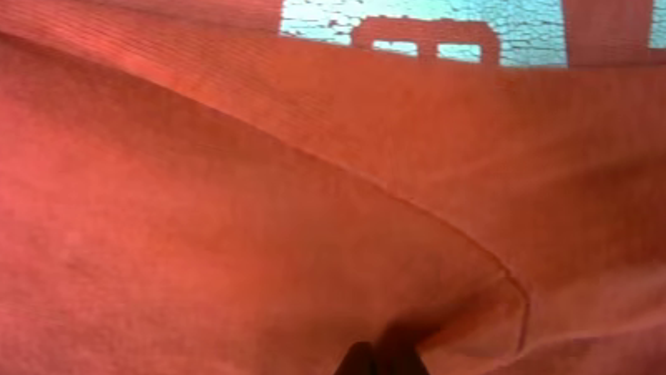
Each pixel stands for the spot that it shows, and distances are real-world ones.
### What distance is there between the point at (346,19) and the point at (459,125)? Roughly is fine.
3 centimetres.

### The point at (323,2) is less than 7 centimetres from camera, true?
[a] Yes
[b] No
b

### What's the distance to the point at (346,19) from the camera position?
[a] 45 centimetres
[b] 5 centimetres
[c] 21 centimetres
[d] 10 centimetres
d

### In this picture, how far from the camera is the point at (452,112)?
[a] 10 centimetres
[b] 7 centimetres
a

